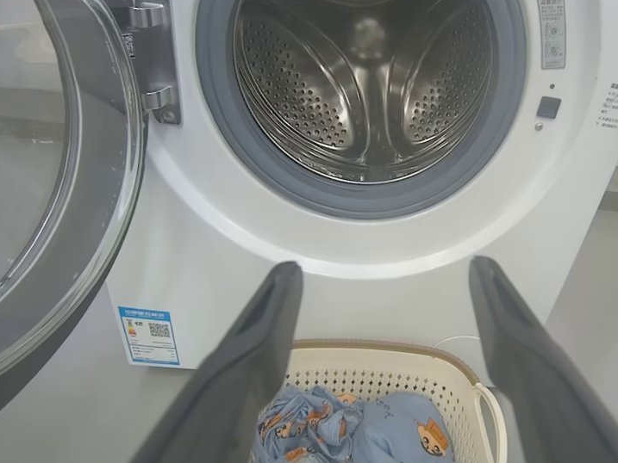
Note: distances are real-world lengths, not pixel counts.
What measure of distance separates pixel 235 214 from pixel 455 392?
34.3 centimetres

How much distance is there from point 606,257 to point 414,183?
2.567 ft

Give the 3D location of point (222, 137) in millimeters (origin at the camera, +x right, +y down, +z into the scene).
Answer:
(-88, -98, 468)

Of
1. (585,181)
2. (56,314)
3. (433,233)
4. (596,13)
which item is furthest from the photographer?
(433,233)

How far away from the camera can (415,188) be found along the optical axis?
0.472 meters

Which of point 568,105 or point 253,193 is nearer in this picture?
point 568,105

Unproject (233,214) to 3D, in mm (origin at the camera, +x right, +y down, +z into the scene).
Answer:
(-83, -19, 516)

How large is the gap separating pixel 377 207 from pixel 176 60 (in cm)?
25.4

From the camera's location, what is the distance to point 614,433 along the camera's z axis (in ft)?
0.192

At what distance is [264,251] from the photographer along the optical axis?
0.527 m

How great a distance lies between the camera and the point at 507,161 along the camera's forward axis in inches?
17.13

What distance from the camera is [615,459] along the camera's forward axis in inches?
2.21

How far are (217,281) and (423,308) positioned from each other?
256 millimetres

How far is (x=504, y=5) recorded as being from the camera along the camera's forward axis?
1.152ft

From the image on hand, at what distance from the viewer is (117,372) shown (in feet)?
2.196

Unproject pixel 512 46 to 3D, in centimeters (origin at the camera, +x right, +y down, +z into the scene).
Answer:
(19.3, -17.8, 37.1)

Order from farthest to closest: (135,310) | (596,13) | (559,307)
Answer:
(559,307) > (135,310) > (596,13)

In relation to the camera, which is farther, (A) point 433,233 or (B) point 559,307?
(B) point 559,307

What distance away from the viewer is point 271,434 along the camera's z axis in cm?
51.8

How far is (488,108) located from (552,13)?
0.108 m

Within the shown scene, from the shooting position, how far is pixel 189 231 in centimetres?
51.6

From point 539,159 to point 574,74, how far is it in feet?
0.314

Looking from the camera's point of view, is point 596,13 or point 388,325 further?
point 388,325
